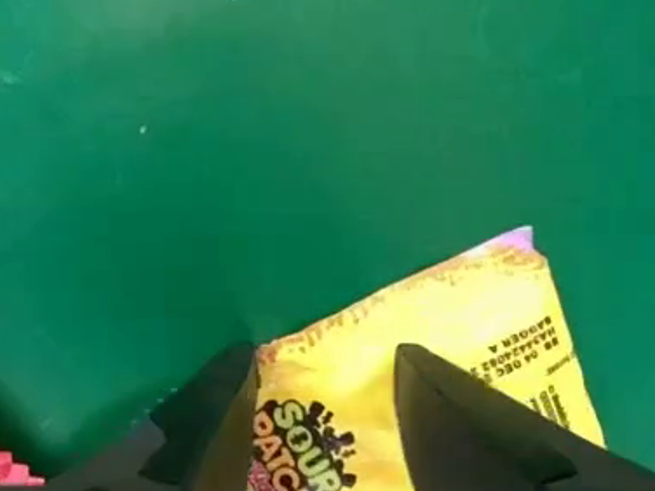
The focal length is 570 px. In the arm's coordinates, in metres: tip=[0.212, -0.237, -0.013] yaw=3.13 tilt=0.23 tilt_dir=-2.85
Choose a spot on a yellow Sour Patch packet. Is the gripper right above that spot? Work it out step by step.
Yellow Sour Patch packet: at (373, 390)
Going straight down, the gripper lands at: (331, 373)
Error right in the picture ≈ 0.008 m
Error up in the picture ≈ -0.004 m
Picture right, in the arm's axes = (cos(yaw), sin(yaw)) = (cos(3.13), sin(3.13)) = (-1.000, 0.012)
Picture up, in the arm's axes = (-sin(yaw), cos(yaw)) = (-0.012, -1.000)
Move = error right × picture right + error up × picture up = 0.008 × (-1.000, 0.012) + (-0.004) × (-0.012, -1.000) = (-0.008, 0.004) m
New position = tip + move = (0.212, -0.237) + (-0.008, 0.004) = (0.204, -0.233) m
Distance to move = √((-0.008)² + 0.004²) = 0.009 m
Lined up (within 0.02 m)? 0.009 < 0.02, so yes
